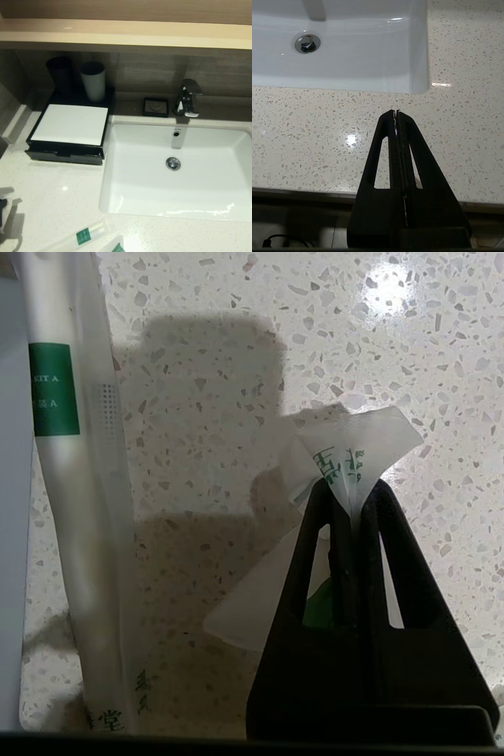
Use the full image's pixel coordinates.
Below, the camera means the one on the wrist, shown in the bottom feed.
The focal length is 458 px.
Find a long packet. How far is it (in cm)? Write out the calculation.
Position in the image: (74, 532)
Endpoints: (47, 495), (129, 485)
Span in the image = √((129 − 47)² + (495 − 485)²) = 83 px
Actual span ≈ 2.8 cm
Distance from the camera = focal length × actual span / span in the image = 458 × 2.8 / 83 = 15.5 cm
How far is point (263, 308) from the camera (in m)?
0.164
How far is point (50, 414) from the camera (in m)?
0.143
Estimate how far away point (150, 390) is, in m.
0.167
